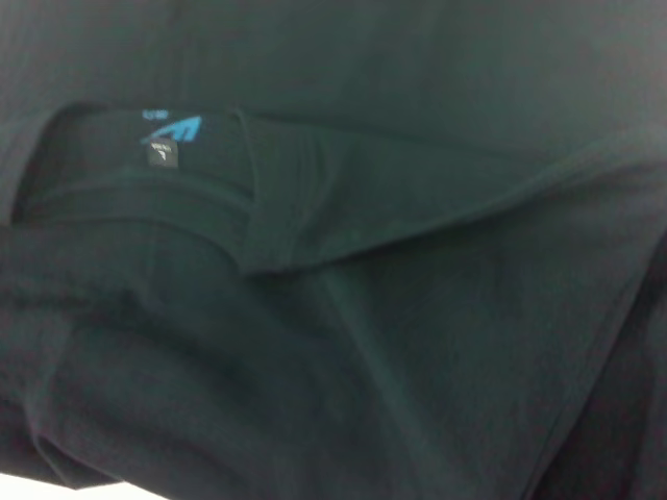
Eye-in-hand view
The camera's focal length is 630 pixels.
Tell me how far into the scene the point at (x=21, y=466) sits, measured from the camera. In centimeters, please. About 30.0 centimeters.
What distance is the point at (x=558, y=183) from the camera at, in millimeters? About 261 millimeters.
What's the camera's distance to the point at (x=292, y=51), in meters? About 0.338 meters.
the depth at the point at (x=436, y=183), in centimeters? About 28.1 centimeters.
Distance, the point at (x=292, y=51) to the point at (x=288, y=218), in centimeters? About 9.9 centimeters.
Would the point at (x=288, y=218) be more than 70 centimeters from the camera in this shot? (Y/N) N.
